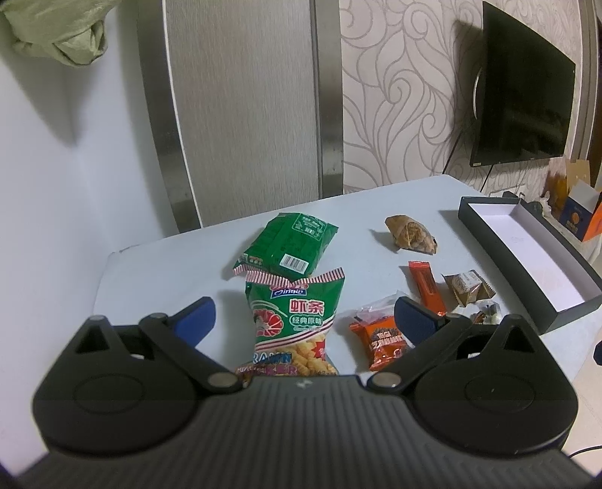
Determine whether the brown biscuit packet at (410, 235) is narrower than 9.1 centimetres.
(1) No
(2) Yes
(2) Yes
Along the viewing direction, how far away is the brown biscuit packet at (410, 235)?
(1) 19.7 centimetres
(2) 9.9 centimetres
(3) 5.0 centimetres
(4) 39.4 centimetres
(4) 39.4 centimetres
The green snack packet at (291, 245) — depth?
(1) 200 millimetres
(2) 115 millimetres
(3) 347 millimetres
(3) 347 millimetres
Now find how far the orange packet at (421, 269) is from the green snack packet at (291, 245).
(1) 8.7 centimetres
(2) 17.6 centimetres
(2) 17.6 centimetres
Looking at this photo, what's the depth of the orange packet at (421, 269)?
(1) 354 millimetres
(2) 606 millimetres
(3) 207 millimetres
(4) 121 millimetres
(1) 354 millimetres
